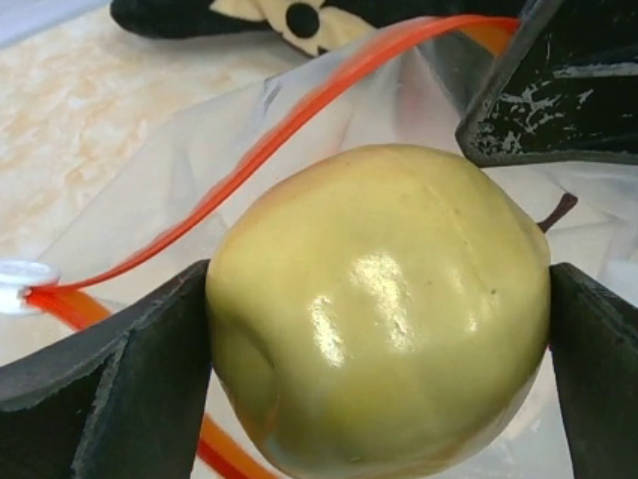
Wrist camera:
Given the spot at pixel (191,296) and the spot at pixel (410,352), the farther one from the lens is the spot at pixel (191,296).
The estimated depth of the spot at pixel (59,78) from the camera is 520 mm.
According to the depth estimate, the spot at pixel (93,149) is 476 mm from the camera.
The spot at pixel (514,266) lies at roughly 116 mm from the camera.
